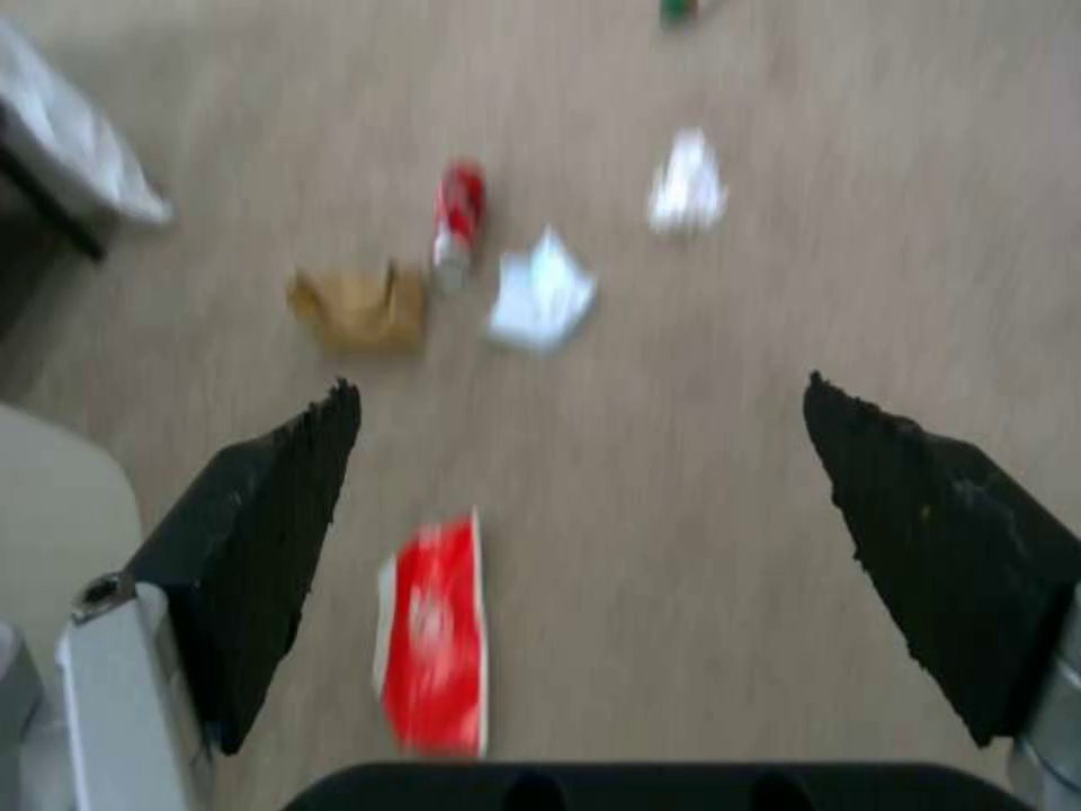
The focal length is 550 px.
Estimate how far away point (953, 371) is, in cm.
51.0
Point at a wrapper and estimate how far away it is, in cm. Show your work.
Position in the image: (434, 636)
Edge pixels: (377, 636), (484, 633)
Span in pixels = √((484 − 377)² + (636 − 633)²) = 107 px
Real span ≈ 9.5 cm
Distance from the camera = focal length × real span ÷ span in pixels = 550 × 9.5 ÷ 107 = 48.8 cm
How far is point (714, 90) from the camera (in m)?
0.733
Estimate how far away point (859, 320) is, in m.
0.552
